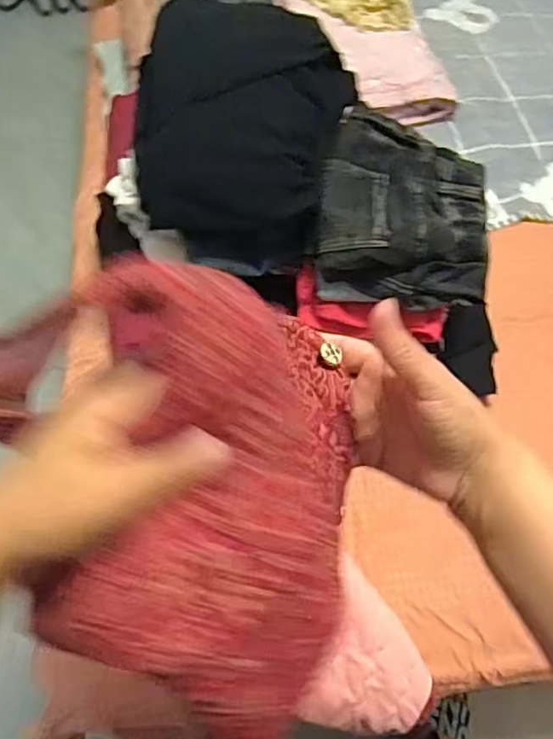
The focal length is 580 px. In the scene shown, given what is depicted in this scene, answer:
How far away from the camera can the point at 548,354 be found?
1001 millimetres

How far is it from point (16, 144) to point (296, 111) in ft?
5.739

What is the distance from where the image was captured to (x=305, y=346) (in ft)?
1.261

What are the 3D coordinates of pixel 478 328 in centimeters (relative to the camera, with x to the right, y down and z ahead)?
(31.1, -6.2, 89.1)

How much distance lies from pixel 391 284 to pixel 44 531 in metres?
0.559

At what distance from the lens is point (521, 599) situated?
1.044 ft

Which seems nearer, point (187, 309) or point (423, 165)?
point (187, 309)

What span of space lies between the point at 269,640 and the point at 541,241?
1017mm

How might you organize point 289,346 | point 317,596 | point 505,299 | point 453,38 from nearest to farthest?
point 317,596, point 289,346, point 505,299, point 453,38

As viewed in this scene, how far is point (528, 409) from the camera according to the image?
3.166 ft

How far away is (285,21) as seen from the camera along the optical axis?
712 mm

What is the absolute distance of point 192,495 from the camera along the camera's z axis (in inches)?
11.20

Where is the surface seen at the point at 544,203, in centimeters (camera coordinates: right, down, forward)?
(52.0, -32.1, 111.3)

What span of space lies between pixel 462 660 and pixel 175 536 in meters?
0.636

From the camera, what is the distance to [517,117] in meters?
1.280

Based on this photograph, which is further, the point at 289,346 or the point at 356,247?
the point at 356,247

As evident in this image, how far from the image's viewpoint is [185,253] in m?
0.798

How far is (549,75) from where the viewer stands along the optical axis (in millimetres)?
1394

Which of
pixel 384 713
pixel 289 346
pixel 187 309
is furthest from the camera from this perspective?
pixel 384 713

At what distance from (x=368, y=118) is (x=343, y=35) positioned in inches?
20.04

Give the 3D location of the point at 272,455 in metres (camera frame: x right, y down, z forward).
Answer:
(-0.002, 0.044, 0.303)

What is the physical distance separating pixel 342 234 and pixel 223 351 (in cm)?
47.0

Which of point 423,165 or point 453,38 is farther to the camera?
point 453,38
